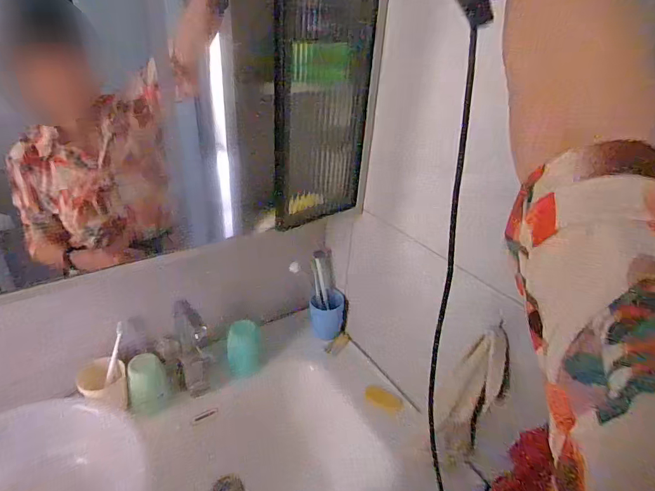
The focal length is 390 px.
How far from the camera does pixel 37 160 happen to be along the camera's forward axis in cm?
77.4

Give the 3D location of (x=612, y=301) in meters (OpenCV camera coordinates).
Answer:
(0.123, 0.024, 0.178)

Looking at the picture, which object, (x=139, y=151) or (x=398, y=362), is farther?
(x=139, y=151)

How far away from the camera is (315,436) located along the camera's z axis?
760 mm

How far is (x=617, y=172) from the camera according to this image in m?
0.200

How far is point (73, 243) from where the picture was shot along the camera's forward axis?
84.8 centimetres

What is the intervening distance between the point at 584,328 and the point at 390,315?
0.552 metres

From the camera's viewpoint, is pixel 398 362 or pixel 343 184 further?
pixel 398 362

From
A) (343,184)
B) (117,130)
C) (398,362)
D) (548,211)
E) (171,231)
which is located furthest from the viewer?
(171,231)

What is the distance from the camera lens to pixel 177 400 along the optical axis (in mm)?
688

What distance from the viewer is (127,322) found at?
65.2cm

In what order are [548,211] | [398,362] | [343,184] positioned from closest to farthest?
[548,211]
[343,184]
[398,362]

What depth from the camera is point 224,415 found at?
720mm

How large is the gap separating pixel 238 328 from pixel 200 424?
0.188 metres

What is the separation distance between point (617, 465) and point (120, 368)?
2.252 ft

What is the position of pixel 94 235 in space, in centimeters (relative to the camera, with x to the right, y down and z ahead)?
(-53.0, -2.3, 84.2)

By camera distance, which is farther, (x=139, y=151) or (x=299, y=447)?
(x=139, y=151)

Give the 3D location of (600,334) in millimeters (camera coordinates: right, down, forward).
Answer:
(119, 39, 179)

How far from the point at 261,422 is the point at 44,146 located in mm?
728

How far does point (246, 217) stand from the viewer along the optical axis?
60.4 cm

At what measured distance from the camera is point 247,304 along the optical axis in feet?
2.499

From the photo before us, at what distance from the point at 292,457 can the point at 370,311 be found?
0.320 meters

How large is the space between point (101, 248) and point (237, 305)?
0.377m
